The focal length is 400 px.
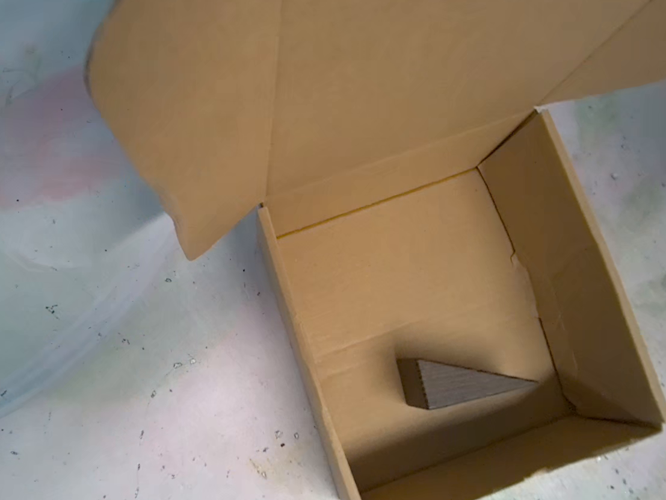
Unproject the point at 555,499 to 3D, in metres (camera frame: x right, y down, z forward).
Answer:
(0.127, 0.137, 0.244)

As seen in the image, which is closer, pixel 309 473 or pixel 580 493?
pixel 309 473

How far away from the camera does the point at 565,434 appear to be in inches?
9.25

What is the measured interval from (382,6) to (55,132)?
23.5 centimetres

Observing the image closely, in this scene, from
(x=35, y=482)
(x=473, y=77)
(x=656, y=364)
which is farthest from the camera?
(x=656, y=364)

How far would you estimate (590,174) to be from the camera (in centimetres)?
30.0

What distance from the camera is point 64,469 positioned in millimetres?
196

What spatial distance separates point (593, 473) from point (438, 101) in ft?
0.733

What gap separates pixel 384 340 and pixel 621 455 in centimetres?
15.1

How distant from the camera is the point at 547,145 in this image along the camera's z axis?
0.797 ft

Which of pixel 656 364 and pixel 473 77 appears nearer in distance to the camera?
pixel 473 77

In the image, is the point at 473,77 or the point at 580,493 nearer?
the point at 473,77

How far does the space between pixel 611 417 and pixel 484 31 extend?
0.200 metres

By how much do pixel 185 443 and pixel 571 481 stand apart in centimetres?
22.7

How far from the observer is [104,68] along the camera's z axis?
0.066 metres

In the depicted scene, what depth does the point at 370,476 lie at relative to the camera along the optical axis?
8.91 inches

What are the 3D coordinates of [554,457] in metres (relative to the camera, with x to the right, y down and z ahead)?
(0.107, 0.097, 0.210)

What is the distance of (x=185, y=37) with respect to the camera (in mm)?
74

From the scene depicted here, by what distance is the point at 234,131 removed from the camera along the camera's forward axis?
0.373 feet

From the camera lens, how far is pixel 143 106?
7.9 centimetres

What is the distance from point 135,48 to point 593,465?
0.301m

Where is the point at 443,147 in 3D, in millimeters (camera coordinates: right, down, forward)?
(51, -45, 224)

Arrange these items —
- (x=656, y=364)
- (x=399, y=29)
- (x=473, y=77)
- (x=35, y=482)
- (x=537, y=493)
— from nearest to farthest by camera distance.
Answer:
(x=399, y=29) < (x=473, y=77) < (x=35, y=482) < (x=537, y=493) < (x=656, y=364)
